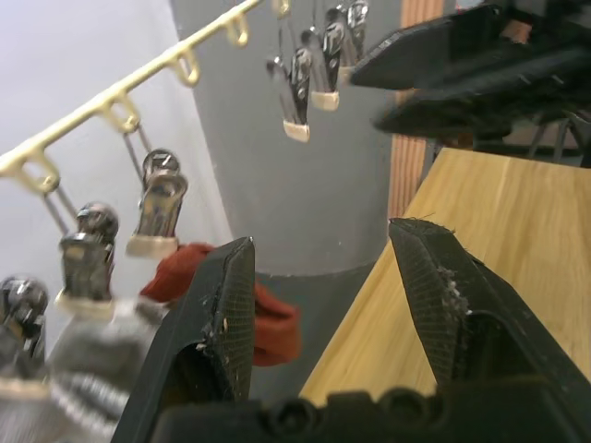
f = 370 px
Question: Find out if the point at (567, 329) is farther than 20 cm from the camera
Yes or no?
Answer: yes

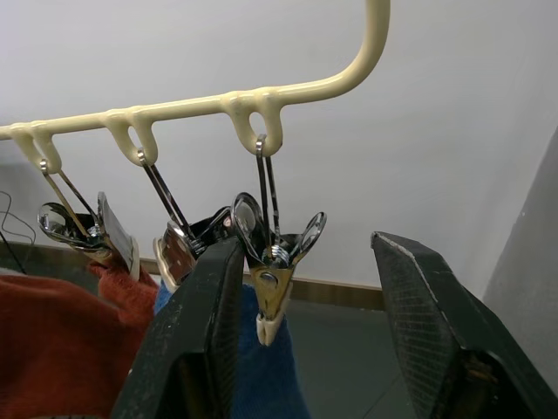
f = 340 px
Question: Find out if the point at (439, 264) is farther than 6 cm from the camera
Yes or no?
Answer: yes

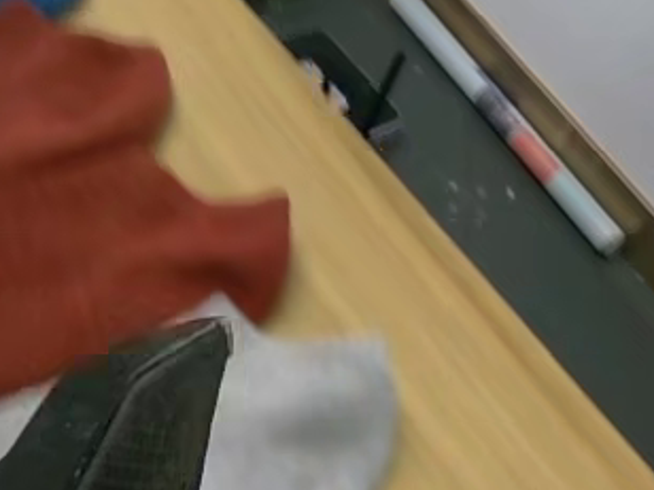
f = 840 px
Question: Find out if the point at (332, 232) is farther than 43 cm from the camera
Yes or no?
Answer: no

